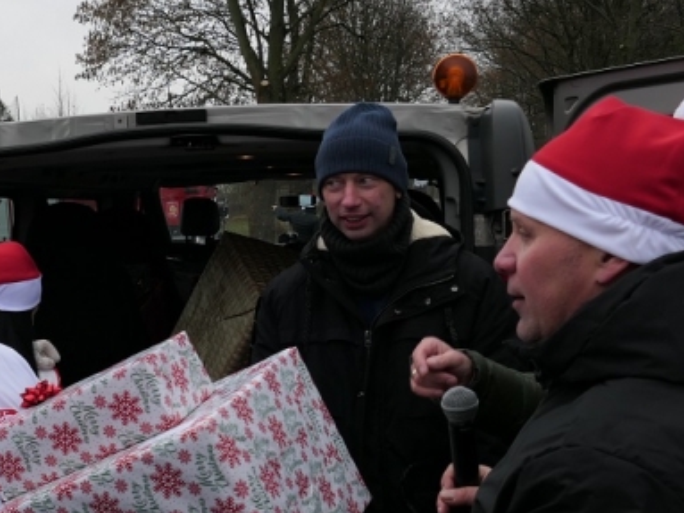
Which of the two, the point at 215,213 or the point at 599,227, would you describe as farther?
the point at 215,213

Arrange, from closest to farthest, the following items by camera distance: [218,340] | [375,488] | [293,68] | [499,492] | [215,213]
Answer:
[499,492] < [375,488] < [218,340] < [215,213] < [293,68]

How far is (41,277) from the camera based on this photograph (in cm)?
468

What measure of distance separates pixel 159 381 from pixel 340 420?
105cm

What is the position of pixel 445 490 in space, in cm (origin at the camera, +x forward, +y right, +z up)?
(239, 23, -52)

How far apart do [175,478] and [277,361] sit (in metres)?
0.46

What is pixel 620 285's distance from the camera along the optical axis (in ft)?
5.28

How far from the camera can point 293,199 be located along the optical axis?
694cm

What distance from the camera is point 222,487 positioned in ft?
6.16

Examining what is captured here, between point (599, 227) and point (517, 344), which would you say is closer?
point (599, 227)

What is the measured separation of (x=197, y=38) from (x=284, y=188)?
37.4ft

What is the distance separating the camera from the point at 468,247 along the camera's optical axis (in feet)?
10.9

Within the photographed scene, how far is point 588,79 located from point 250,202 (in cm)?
410

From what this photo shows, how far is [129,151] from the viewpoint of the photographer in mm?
3854

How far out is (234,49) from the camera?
58.3 feet

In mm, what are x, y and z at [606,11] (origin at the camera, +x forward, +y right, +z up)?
(21698, 4888, 4574)

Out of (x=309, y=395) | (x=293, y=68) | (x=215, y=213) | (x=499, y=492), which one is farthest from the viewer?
(x=293, y=68)

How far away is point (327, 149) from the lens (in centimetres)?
302

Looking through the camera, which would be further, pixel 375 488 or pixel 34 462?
pixel 375 488

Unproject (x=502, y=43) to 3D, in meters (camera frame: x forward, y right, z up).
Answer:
(23.83, 3.30, 4.45)

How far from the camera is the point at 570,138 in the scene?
175cm

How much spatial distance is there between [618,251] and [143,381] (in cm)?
87

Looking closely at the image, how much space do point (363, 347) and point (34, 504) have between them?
4.17 ft
